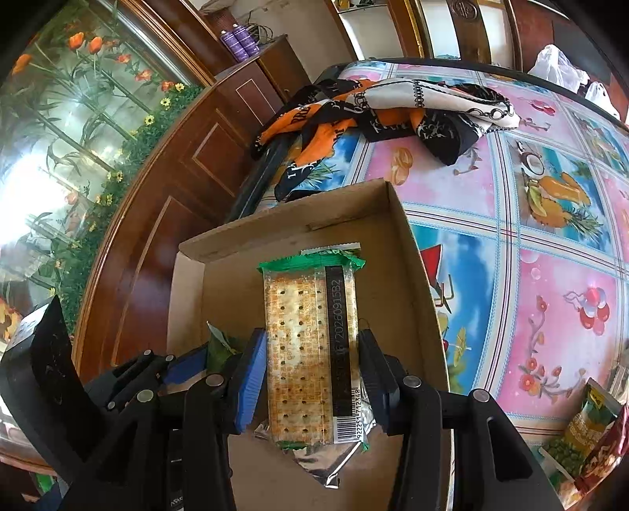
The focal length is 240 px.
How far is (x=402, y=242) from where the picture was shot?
16.1 cm

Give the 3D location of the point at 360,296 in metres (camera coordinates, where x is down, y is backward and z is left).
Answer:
(0.018, -0.169, -0.036)

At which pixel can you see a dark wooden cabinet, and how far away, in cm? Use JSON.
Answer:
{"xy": [165, 189], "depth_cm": 75.3}

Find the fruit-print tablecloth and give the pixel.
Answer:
[550, 236]

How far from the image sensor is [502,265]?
0.456 ft

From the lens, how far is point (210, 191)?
37.32 inches

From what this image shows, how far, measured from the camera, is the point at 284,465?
141 mm

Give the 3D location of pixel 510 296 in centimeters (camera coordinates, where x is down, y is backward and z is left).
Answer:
(1.8, -13.0, -14.4)

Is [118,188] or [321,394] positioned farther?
[118,188]

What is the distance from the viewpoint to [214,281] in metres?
0.228

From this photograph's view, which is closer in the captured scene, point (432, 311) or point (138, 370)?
point (432, 311)

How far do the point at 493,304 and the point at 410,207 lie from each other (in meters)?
0.105

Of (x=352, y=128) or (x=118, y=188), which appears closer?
(x=352, y=128)

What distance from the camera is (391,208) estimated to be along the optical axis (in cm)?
17.1

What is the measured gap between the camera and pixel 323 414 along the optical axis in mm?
101

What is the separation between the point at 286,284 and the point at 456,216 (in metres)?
0.149

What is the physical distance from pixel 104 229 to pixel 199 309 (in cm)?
70.7

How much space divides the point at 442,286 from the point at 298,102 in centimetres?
31.0

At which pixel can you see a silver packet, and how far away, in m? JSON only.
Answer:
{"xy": [326, 460], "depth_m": 0.108}

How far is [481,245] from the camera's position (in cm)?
15.2
